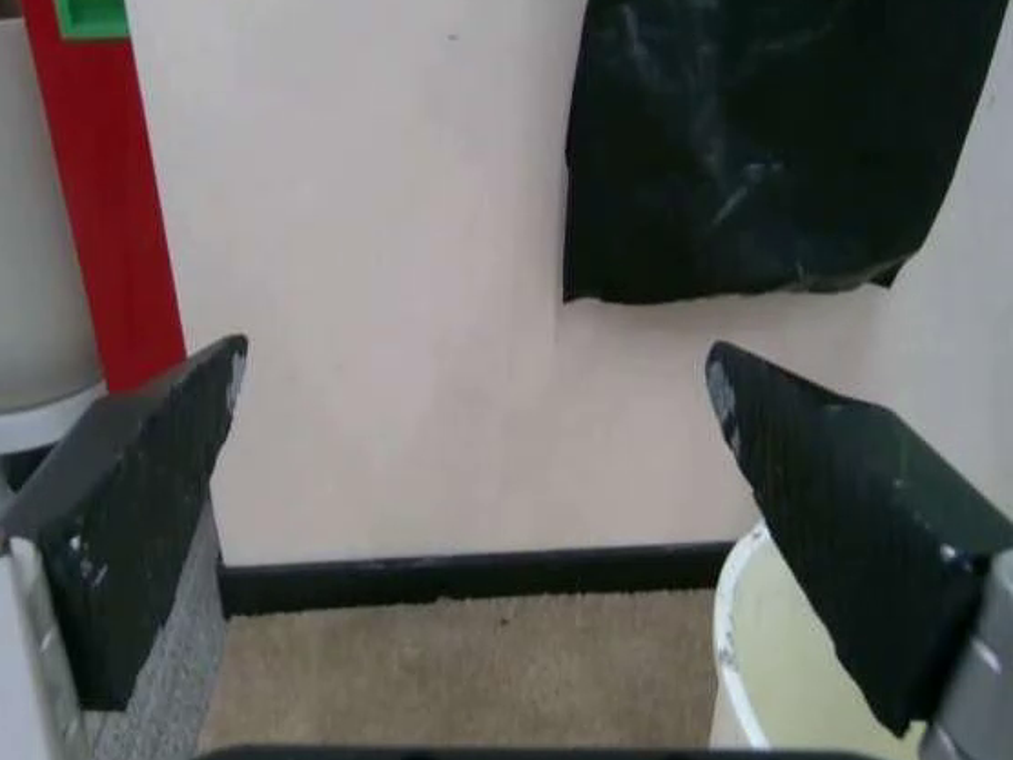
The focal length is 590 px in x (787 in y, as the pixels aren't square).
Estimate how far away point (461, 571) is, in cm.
72.0
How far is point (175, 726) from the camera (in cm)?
62.6
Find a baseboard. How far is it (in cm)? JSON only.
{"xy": [645, 567], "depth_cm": 72.2}
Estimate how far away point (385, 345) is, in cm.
61.3
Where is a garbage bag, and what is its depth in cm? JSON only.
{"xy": [780, 71], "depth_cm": 48.2}
